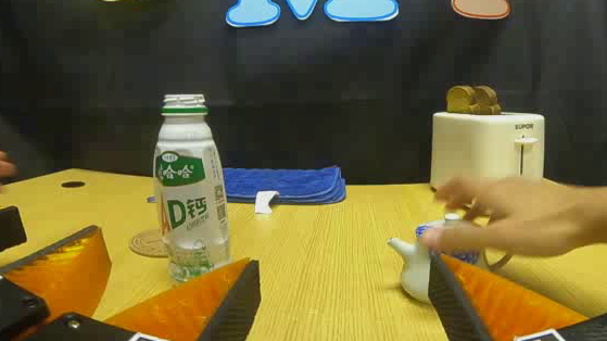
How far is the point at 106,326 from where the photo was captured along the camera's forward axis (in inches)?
3.11

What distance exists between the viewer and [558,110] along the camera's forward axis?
23.94 inches

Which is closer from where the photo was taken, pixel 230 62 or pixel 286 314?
pixel 286 314

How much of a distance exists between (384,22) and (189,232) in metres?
0.589

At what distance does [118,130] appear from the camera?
2.370 ft

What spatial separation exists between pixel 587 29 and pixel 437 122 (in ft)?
1.543

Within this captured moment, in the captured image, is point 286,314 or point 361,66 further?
point 361,66

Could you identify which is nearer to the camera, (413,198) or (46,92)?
(413,198)

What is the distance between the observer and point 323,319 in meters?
0.259

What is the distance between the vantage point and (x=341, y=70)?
25.83 inches

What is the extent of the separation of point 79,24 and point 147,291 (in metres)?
0.719

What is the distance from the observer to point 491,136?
0.433 m

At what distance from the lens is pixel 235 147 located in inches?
28.65

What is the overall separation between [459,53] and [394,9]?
177 mm

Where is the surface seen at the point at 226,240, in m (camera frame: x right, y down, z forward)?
(-0.068, 0.072, 0.296)

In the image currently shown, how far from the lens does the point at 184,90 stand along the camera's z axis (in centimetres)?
69.0

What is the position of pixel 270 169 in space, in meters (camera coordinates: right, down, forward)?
(-0.069, 0.000, 0.728)

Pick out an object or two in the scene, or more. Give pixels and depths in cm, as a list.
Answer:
- bottle (191, 194): 26.2 cm
- teapot (415, 268): 27.3 cm
